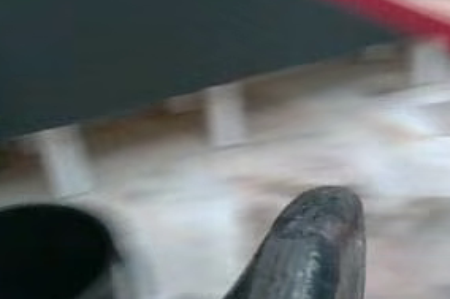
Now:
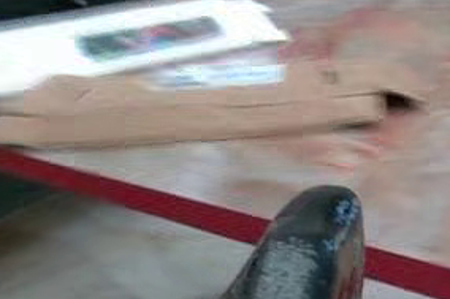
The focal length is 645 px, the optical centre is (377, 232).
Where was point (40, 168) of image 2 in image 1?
[382, 8]
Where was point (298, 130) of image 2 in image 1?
out of view
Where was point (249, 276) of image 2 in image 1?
on the gripper
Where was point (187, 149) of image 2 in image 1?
out of view
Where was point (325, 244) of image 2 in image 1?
on the gripper
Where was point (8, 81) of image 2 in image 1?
out of view
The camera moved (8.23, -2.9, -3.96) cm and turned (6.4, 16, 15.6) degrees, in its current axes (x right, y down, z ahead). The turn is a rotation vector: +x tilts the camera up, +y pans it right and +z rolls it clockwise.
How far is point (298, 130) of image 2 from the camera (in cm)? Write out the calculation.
Same point in image 1: out of view, so can't triangulate
Depth by eye ≈ 39.2 cm
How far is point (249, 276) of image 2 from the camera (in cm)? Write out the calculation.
Same point in image 1: it moves with the camera, so can't triangulate
Depth by eye ≈ 6.8 cm
